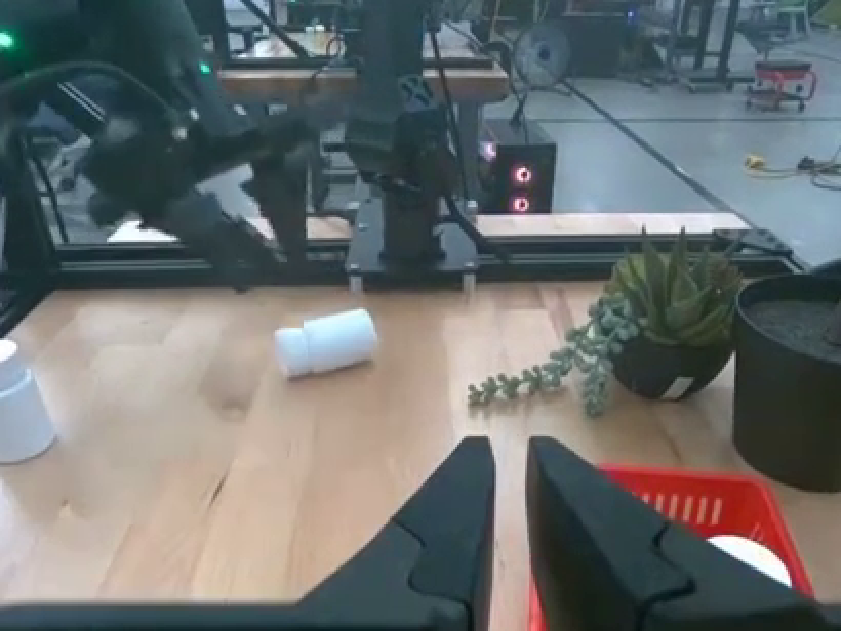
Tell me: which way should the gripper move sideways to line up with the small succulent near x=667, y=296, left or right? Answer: Right.
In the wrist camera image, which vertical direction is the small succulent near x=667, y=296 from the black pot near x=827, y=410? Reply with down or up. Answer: Up.
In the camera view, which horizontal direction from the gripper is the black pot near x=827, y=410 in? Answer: Right.
